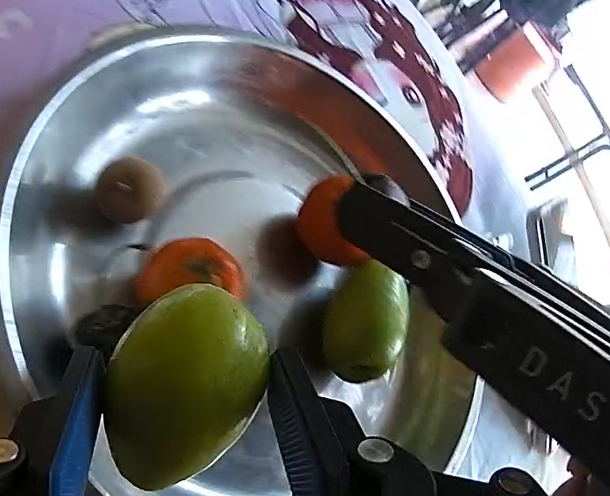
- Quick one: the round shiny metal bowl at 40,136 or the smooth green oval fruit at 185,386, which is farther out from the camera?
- the round shiny metal bowl
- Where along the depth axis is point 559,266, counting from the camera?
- about 28.5 cm
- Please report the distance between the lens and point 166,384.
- about 10.2 cm
